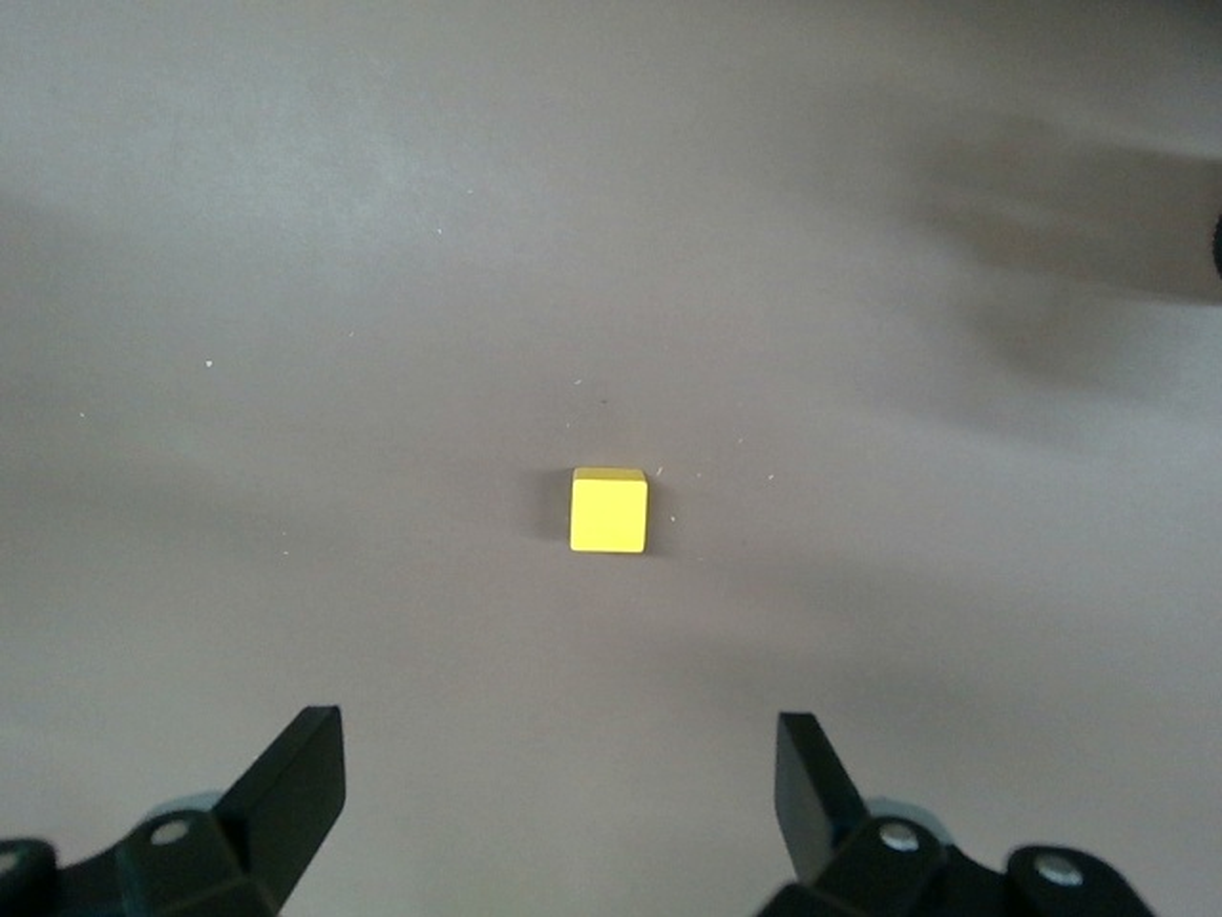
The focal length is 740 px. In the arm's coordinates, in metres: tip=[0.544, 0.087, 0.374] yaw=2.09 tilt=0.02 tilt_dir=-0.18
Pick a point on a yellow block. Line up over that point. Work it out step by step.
Yellow block: at (611, 509)
Spot straight below the gripper: (600, 487)
Error right in the image ≈ 0.008 m
Error up in the image ≈ -0.015 m
Image right, in the arm's axes = (cos(yaw), sin(yaw)) = (cos(2.09), sin(2.09)) = (-0.496, 0.868)
Image up, in the arm's axes = (-sin(yaw), cos(yaw)) = (-0.868, -0.496)
Move = error right · image right + error up · image up = 0.008 · (-0.496, 0.868) + (-0.015) · (-0.868, -0.496) = (0.009, 0.014) m
Goal = tip + move = (0.544, 0.087) + (0.009, 0.014) = (0.553, 0.101) m
Length of the move = √(0.009² + 0.014²) = 0.017 m
Lined up already (within 0.02 m)? 0.017 < 0.02, so yes
